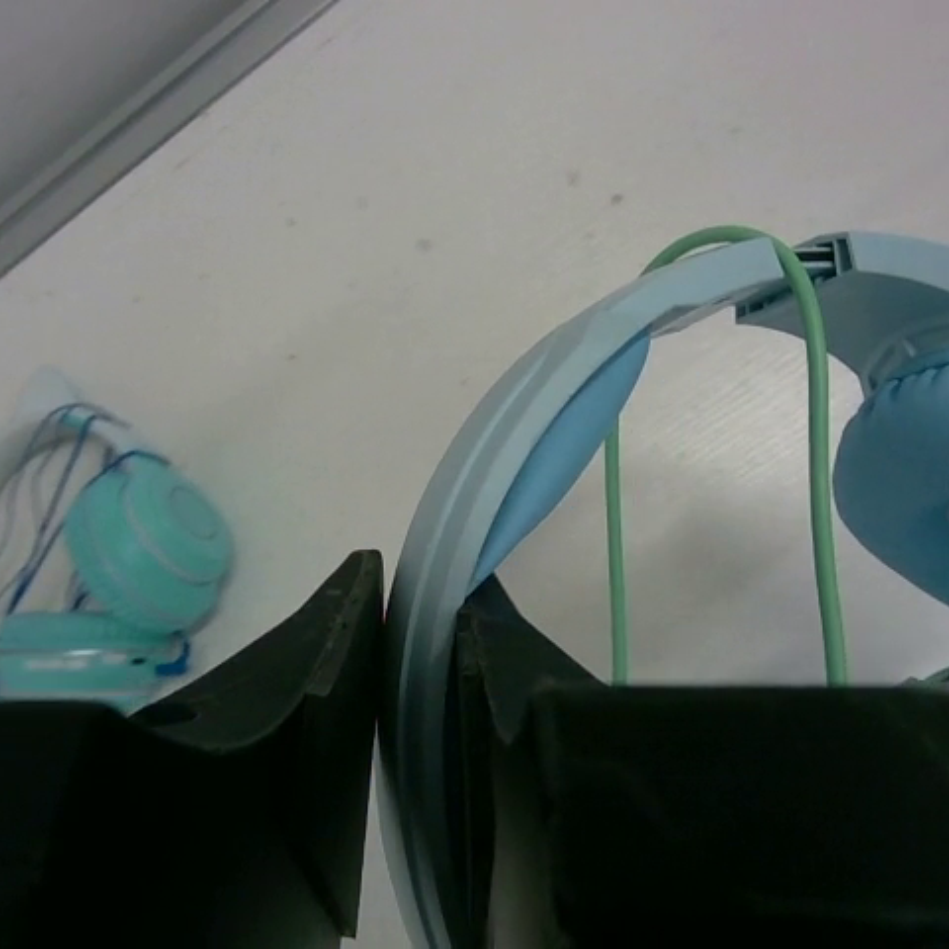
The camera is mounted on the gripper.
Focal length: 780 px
**What would you say the width of the blue ear cup @ x=147, y=538 is?
Options: 6 centimeters | 2 centimeters | 4 centimeters | 9 centimeters**
9 centimeters

